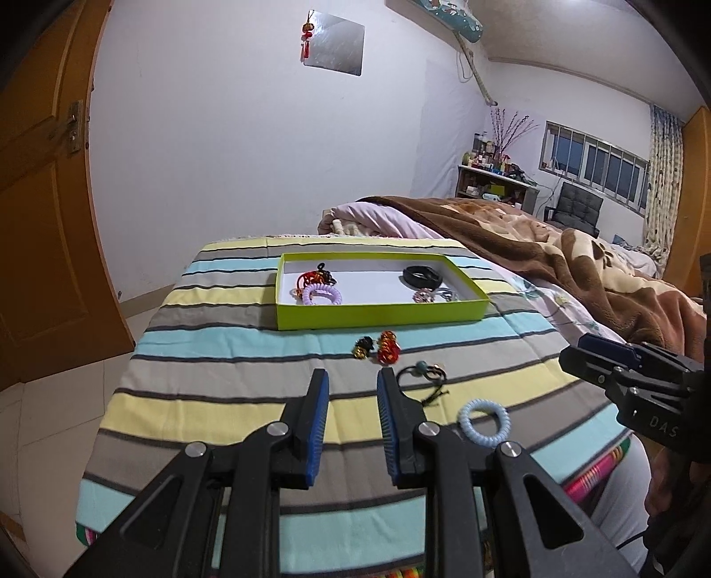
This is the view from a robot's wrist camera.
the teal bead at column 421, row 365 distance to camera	26.7 centimeters
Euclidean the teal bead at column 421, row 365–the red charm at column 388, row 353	3.7 centimeters
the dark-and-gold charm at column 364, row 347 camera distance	28.6 centimeters
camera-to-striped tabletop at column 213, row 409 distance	20.6 centimeters
